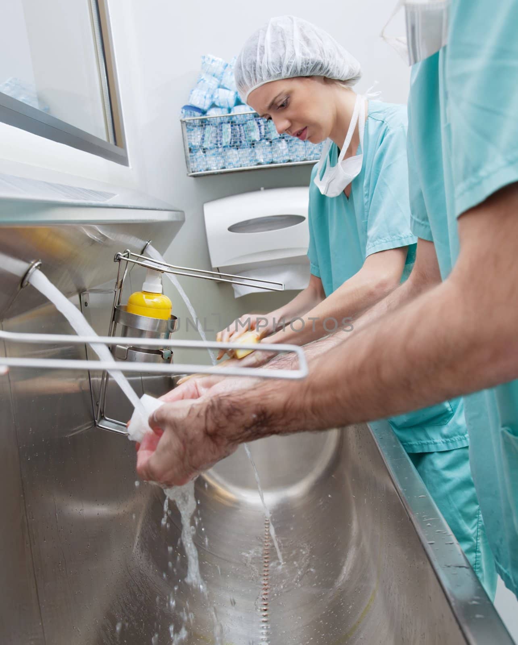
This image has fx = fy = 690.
| farther from viewpoint the wire shelf basket vs the white surgical cap | The wire shelf basket |
| depth excess of point (152, 147) over the metal soap dispenser holder at pixel (144, 331) | 0.84 meters |
| depth to the paper towel at pixel (276, 275) | 1.83 meters |
| front-most of the scrub top sleeve at pixel (388, 196), the white paper towel dispenser | The scrub top sleeve |
| point (234, 213) depth value | 1.77 meters |
| line length the scrub top sleeve at pixel (388, 196) to the white surgical cap at pixel (292, 55) | 0.34 meters |
| Euclidean the metal soap dispenser holder at pixel (144, 331)–the wire shelf basket at pixel (240, 144) | 0.81 meters |
